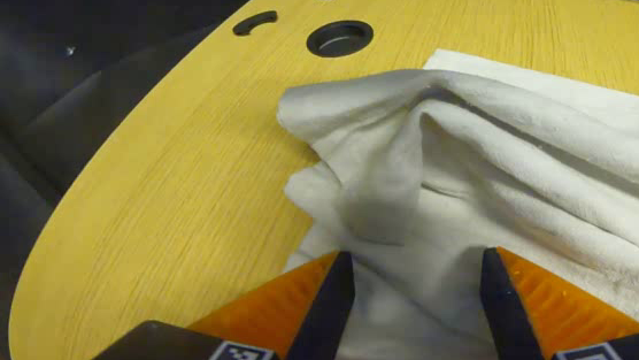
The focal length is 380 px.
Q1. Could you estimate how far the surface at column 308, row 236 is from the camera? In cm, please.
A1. 17.5cm

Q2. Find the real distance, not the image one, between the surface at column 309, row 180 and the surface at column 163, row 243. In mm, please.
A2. 97mm

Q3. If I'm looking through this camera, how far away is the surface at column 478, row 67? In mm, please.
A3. 206mm

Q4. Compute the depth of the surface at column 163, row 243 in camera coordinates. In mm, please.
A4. 198mm

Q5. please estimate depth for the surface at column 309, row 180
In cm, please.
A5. 18.8cm

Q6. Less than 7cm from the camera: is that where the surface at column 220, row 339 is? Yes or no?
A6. no

